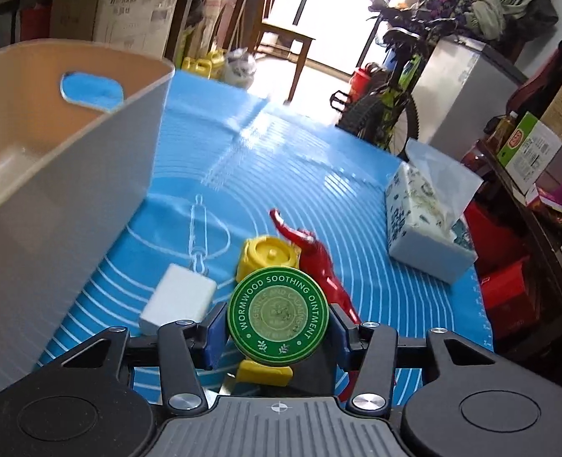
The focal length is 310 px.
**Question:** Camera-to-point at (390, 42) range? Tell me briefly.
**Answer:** Depth: 27.3 inches.

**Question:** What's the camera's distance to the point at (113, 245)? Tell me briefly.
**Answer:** About 8.5 inches.

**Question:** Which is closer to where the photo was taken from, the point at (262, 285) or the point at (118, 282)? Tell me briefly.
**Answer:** That's the point at (262, 285).

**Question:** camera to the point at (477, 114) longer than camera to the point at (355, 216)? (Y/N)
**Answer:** Y.

